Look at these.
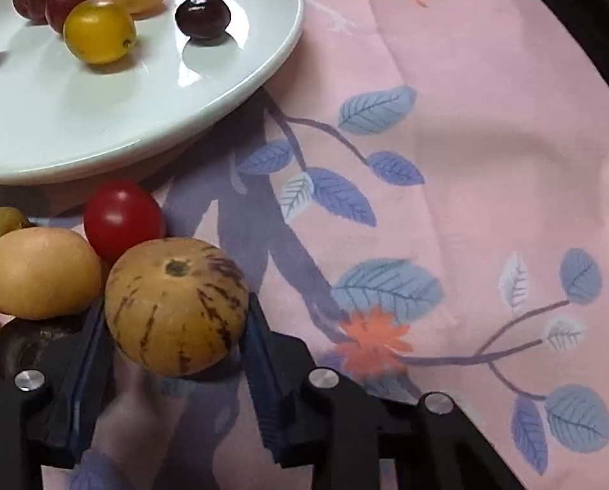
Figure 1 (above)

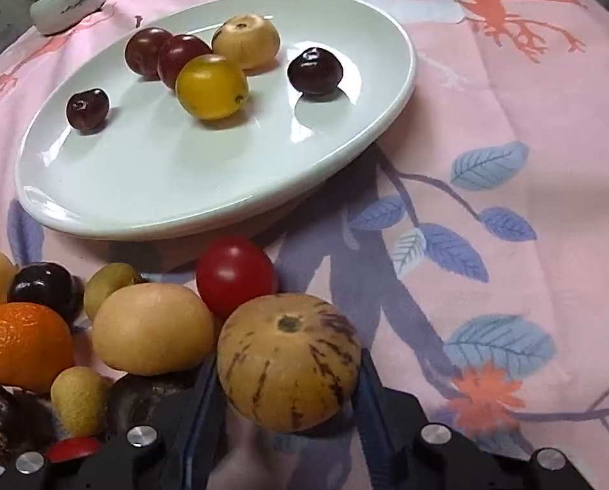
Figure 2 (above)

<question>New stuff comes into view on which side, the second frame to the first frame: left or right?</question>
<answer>right</answer>
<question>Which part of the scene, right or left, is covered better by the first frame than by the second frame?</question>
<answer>right</answer>
